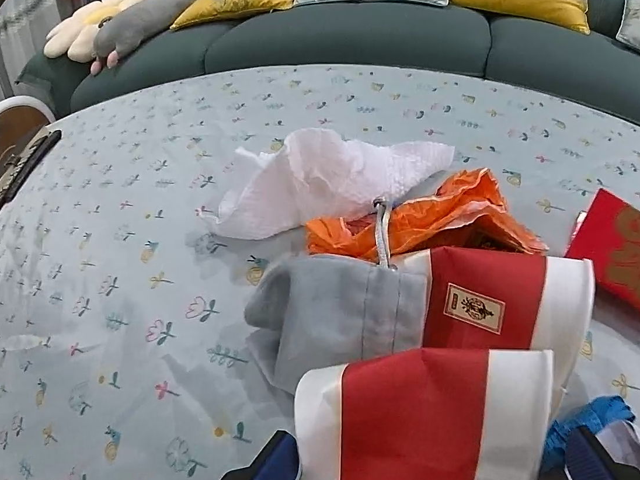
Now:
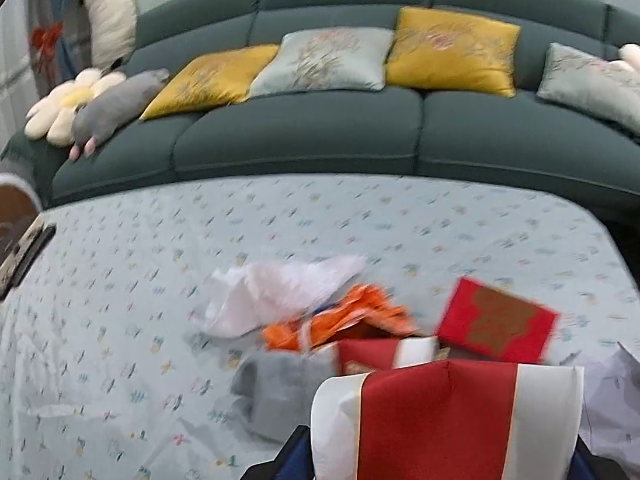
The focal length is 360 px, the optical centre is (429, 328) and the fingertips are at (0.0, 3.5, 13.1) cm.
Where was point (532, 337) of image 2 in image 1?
out of view
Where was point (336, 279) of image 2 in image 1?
[415, 170]
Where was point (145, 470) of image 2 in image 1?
[113, 434]
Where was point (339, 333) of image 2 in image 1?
[440, 235]
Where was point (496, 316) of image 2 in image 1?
out of view
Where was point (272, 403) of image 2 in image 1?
[314, 342]
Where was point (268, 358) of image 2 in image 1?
[314, 267]
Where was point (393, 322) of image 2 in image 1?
[520, 232]
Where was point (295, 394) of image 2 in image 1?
[357, 331]
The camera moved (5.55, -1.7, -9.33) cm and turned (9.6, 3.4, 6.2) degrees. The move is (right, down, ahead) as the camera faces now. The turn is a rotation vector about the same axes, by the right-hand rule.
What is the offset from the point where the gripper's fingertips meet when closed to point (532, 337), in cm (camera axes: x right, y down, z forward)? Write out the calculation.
In image 1: out of view, so can't triangulate
Depth by eye: about 28.3 cm
Right of the camera: about 8.4 cm
Down from the camera: about 0.7 cm
From the fingertips = (right, down, depth) - fingertips = (8.4, 0.7, 28.3) - (0.0, 3.5, 13.1) = (8.4, -2.8, 15.2) cm
Is that point where the fingertips would close? no
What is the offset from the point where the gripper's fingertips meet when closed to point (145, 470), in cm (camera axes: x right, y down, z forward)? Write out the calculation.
In image 1: (113, 434)
Lens distortion: too large to triangulate
Depth by eye: about 20.5 cm
Right of the camera: about -22.8 cm
Down from the camera: about 11.4 cm
From the fingertips = (right, down, depth) - fingertips = (-22.8, 11.4, 20.5) - (0.0, 3.5, 13.1) = (-22.8, 7.9, 7.4) cm
Is that point where the fingertips would close? no
